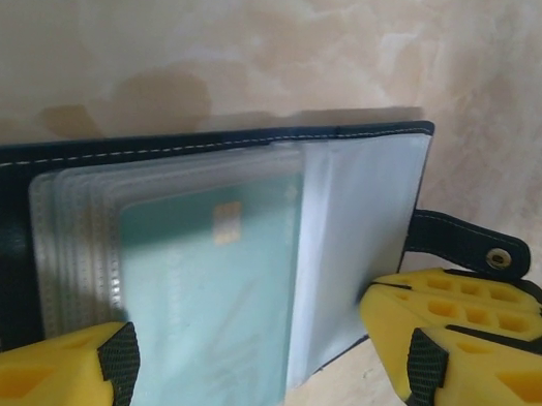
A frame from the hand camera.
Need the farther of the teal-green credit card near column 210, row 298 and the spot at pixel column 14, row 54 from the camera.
teal-green credit card near column 210, row 298
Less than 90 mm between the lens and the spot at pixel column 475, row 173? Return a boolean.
false
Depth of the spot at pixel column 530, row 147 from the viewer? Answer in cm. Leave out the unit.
26.4
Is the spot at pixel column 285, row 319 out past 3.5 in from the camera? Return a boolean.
true
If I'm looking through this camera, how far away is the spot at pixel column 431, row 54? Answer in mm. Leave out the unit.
162
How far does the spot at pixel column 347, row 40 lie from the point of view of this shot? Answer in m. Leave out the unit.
0.130
